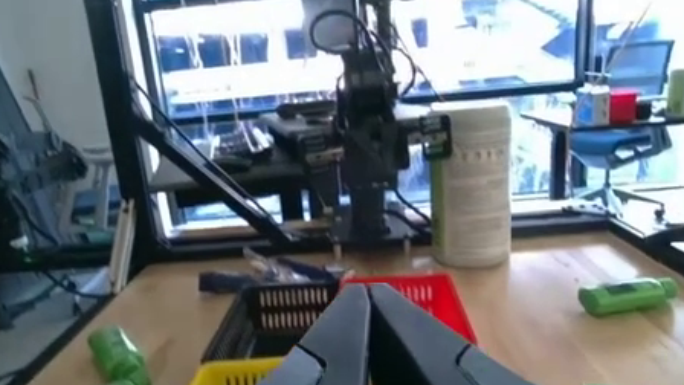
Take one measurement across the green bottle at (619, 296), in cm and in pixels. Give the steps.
Real size ≈ 10.4 cm
Edge pixels: (581, 303), (676, 288)
Size in the image = √((676 − 581)² + (303 − 288)²) = 96 px
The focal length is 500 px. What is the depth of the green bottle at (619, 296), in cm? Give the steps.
Distance = focal length × real size / size in the image = 500 × 10.4 / 96 = 54.2 cm
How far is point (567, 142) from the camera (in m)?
2.451
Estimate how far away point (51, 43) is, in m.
3.338
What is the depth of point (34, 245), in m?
0.845
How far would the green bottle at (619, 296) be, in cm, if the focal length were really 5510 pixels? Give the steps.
Distance = focal length × real size / size in the image = 5510 × 10.4 / 96 = 596.9 cm
